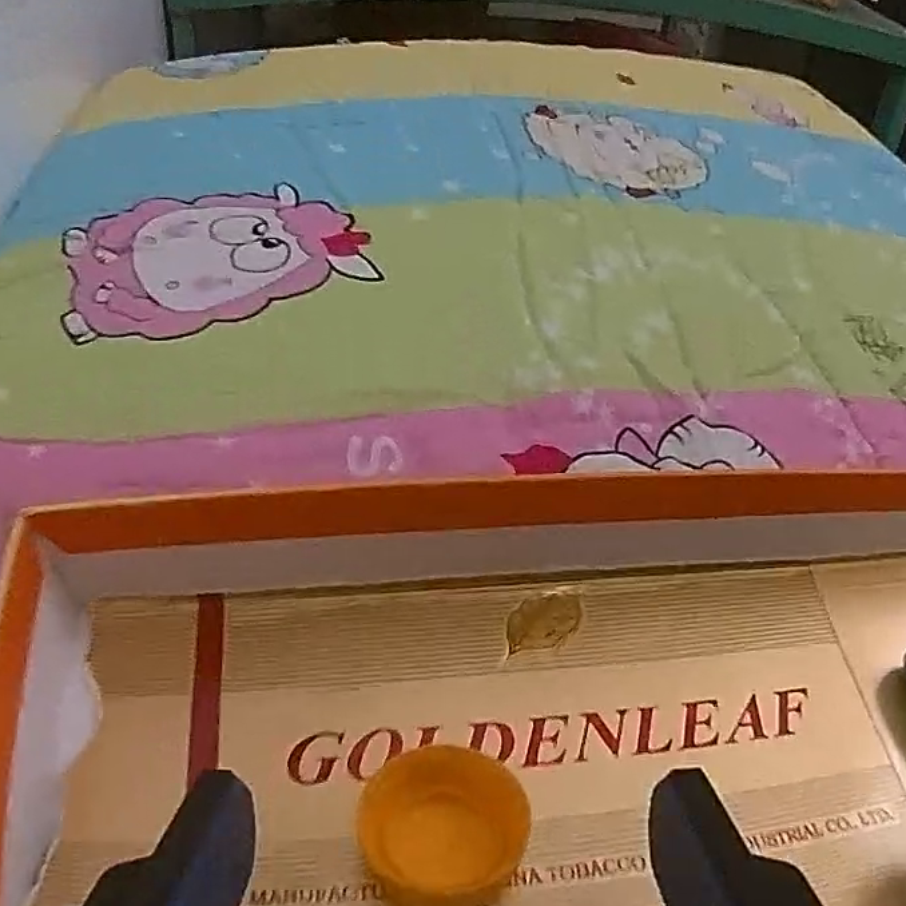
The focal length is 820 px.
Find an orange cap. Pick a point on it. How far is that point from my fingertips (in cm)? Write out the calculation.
Where the fingertips would meet: pixel (454, 787), depth ≈ 13.1 cm
Orange cap: pixel (440, 818), depth ≈ 14.3 cm
Forward = object depth − fingertip depth = 14.3 − 13.1 = 1.2 cm
Right of the fingertips ≈ -0.3 cm
Down from the fingertips ≈ 0.9 cm
Total distance = √(forward² + right² + down²) = √(1.2² + (-0.3)² + 0.9²) = 1.5 cm
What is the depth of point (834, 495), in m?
0.18
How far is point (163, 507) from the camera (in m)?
0.16
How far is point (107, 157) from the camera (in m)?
0.34
